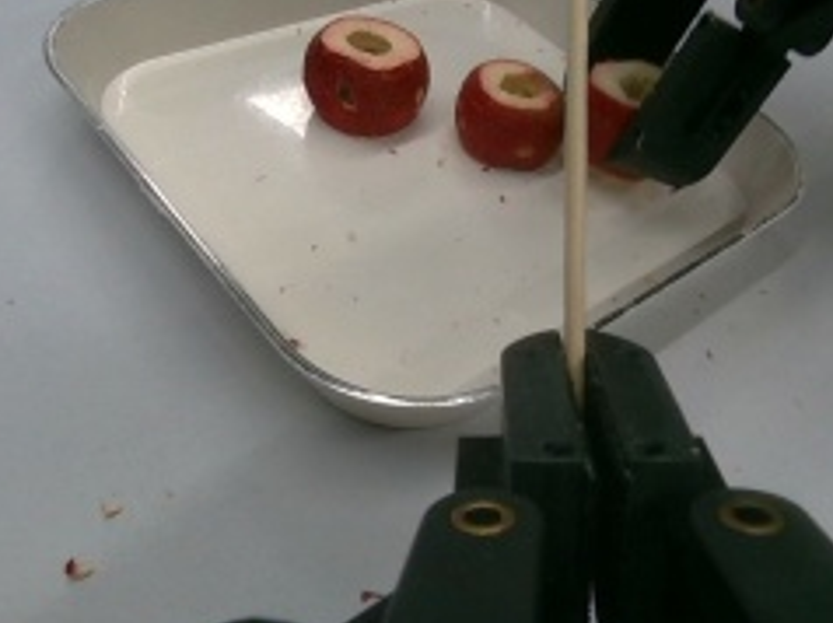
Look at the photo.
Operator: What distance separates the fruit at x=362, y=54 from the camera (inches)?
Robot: 7.2
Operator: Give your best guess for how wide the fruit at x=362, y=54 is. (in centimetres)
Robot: 3.0
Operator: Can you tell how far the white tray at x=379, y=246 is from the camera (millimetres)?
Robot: 175
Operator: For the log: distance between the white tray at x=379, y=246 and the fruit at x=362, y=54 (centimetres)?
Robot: 4.9
